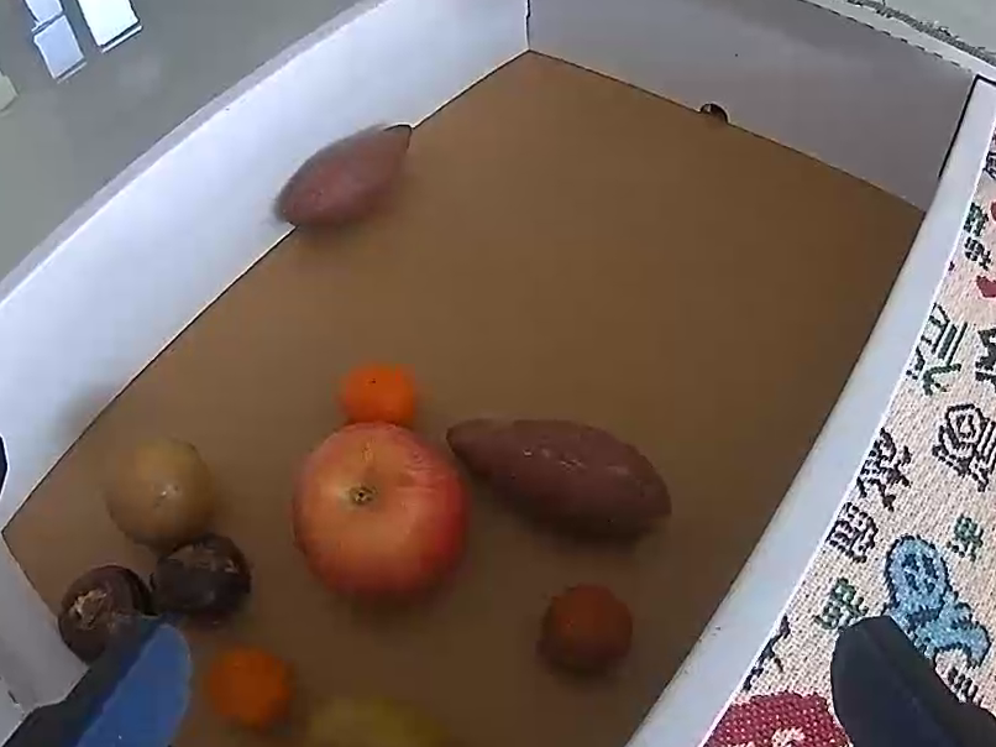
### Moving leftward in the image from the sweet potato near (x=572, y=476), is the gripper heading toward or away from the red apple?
Toward.

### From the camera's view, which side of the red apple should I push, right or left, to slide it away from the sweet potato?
Right.

